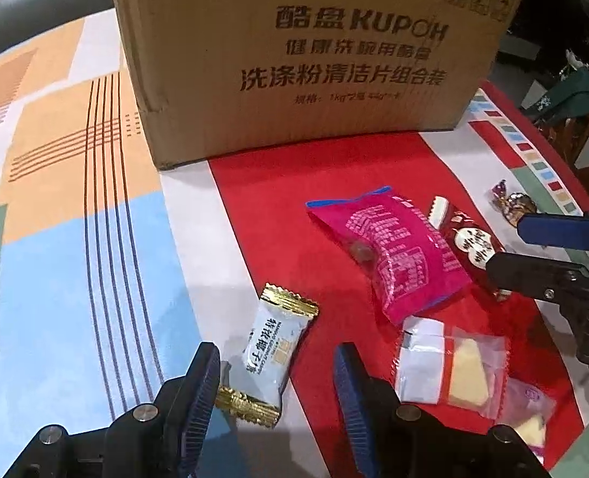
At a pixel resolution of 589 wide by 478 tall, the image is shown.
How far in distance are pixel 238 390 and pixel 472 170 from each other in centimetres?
21.8

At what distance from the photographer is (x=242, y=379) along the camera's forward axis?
12.6 cm

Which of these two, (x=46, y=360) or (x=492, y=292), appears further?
(x=492, y=292)

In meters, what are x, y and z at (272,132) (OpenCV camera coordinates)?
(-0.012, -0.063, 0.189)

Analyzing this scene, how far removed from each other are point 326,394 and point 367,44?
6.76 inches

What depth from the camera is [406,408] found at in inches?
3.06

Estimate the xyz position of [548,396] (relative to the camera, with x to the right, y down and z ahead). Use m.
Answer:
(0.149, 0.085, 0.133)

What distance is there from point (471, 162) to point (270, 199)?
16.1cm

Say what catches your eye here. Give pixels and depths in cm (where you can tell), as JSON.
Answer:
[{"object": "purple-gold twist candy", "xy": [509, 205], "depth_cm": 19.2}, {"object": "magenta packet", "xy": [394, 250], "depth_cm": 13.9}, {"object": "brown cardboard box", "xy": [307, 41], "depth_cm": 14.1}, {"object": "small clear pink packet", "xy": [528, 403]}, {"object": "grey chair", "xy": [27, 14]}, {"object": "dark red candy", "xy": [469, 237], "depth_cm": 16.1}]

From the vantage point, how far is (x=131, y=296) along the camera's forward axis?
14.1cm

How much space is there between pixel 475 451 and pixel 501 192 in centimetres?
18.4

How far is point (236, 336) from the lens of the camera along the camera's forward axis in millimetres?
137

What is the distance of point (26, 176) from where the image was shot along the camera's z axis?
0.569ft

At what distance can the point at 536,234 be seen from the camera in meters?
0.154

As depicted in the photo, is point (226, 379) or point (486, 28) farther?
point (486, 28)

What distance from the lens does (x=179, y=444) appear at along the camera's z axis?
0.216 feet

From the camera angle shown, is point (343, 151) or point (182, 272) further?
point (343, 151)

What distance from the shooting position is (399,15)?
137mm
